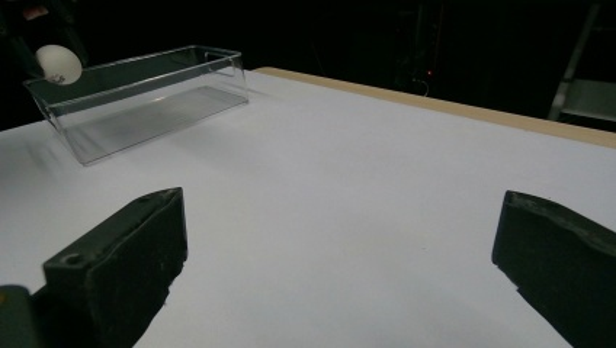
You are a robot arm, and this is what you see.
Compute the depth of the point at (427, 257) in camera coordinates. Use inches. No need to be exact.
Somewhere near 9 in.
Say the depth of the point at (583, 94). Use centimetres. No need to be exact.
137 cm, roughly.
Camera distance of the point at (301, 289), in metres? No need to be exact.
Close to 0.21 m.
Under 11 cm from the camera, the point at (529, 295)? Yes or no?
yes
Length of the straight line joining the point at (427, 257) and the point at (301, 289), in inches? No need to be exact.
Straight line: 4 in.
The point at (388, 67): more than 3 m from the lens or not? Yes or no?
no
